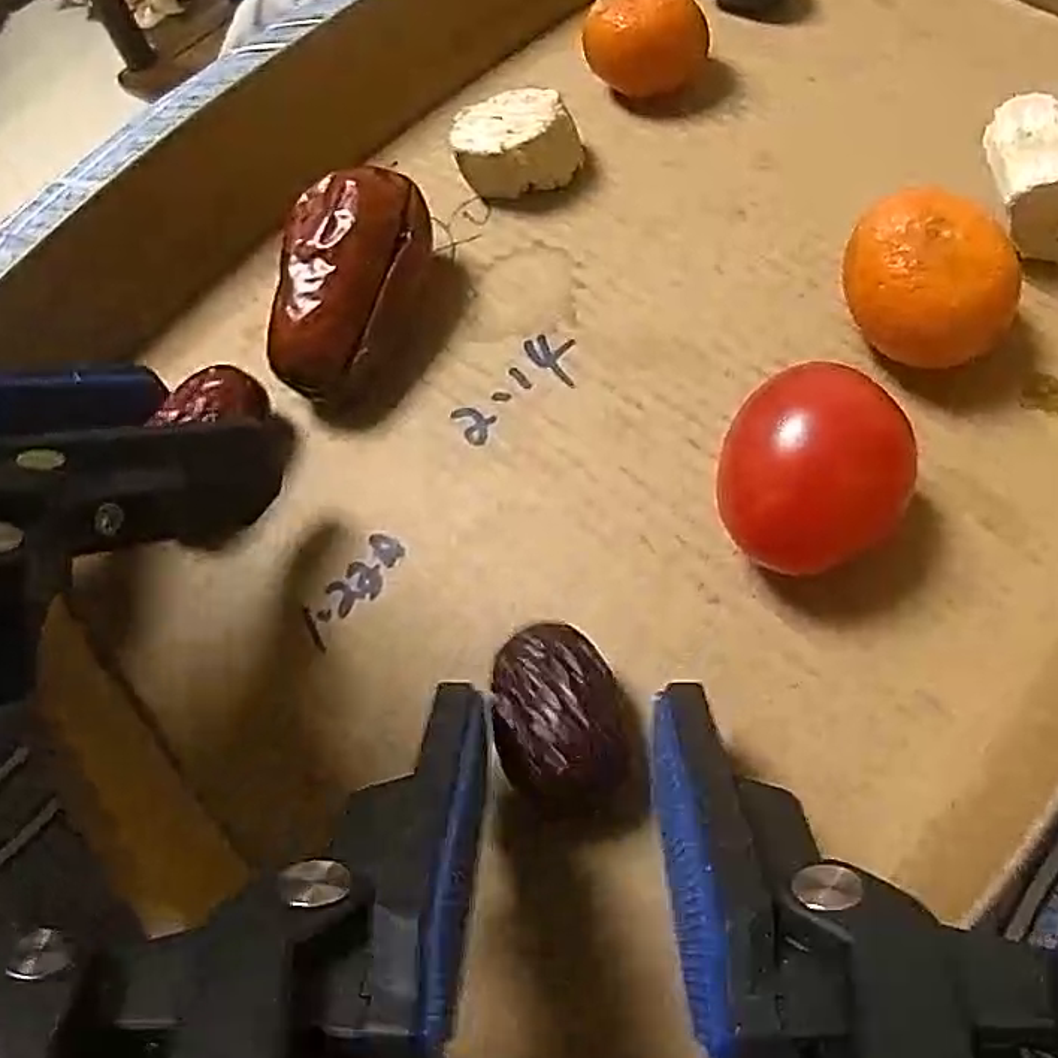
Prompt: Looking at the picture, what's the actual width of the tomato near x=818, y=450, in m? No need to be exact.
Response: 0.03 m

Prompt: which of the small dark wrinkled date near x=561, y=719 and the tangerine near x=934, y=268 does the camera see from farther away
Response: the tangerine

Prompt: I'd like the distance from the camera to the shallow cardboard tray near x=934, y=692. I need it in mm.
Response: 127 mm

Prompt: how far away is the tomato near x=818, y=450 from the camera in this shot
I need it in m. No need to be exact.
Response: 0.12 m

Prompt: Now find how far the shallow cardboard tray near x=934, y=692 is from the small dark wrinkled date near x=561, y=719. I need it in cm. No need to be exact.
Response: 6 cm

